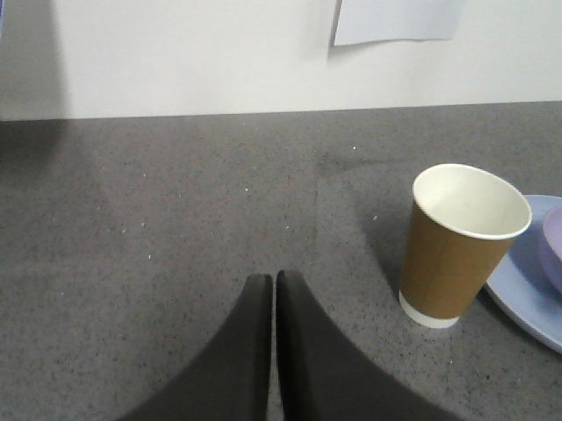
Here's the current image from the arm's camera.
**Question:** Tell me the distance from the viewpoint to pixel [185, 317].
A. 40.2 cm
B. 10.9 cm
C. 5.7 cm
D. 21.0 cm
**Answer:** A

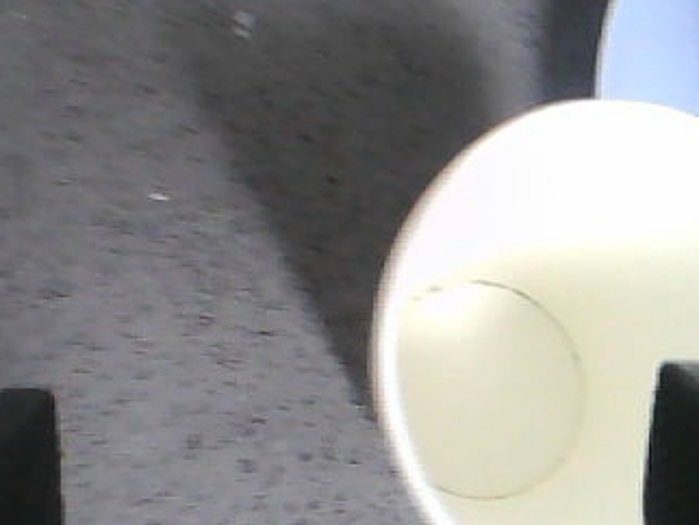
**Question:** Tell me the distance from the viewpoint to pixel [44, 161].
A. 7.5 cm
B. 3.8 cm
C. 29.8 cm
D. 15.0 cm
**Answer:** C

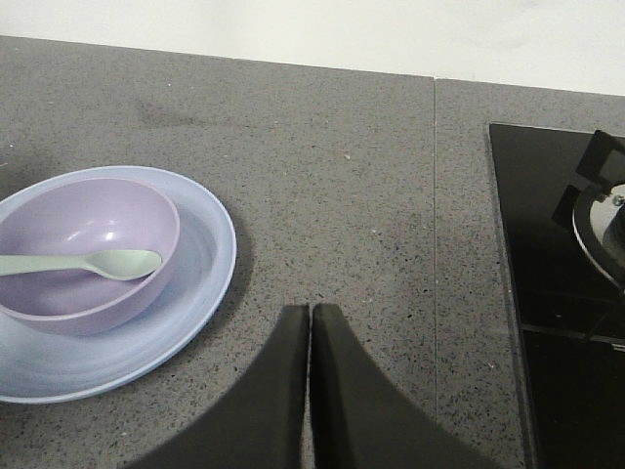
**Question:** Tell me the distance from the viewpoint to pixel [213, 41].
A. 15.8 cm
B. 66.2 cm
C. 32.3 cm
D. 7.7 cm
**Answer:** B

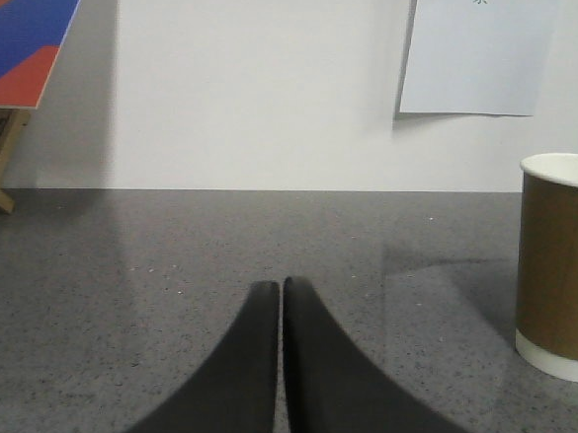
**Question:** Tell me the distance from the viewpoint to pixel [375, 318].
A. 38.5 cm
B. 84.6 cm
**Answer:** A

